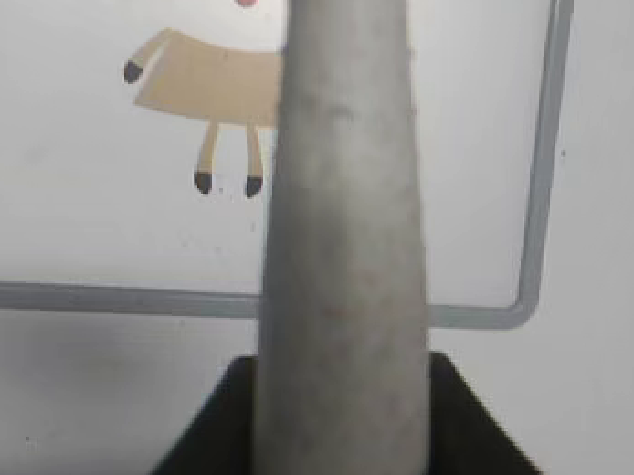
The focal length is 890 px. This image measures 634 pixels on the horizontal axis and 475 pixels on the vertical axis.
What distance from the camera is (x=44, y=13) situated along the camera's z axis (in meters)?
0.271

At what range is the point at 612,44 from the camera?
1.007 ft

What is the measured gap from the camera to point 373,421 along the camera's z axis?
90mm

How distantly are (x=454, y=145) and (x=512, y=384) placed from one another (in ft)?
0.292

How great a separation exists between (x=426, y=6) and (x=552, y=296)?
0.110 meters

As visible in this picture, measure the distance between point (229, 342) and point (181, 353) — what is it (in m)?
0.016

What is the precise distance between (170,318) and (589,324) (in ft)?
0.485

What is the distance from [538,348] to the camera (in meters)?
0.317

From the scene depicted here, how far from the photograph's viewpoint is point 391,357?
0.300 feet

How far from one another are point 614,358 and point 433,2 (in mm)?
143

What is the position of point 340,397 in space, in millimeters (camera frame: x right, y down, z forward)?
(2, 16, 90)

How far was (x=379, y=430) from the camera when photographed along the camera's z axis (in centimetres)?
9.0

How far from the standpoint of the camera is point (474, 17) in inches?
11.57

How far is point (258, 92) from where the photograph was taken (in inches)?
11.17

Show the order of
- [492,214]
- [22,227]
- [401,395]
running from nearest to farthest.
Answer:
[401,395], [22,227], [492,214]

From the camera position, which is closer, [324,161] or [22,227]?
[324,161]

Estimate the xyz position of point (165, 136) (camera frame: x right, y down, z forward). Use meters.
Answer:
(-0.047, -0.031, 0.281)

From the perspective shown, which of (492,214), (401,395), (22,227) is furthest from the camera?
(492,214)

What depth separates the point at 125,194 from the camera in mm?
281

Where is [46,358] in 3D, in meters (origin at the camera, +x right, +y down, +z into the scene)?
(-0.085, 0.038, 0.288)

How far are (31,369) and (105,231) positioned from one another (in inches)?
1.99

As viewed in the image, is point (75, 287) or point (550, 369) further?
point (550, 369)
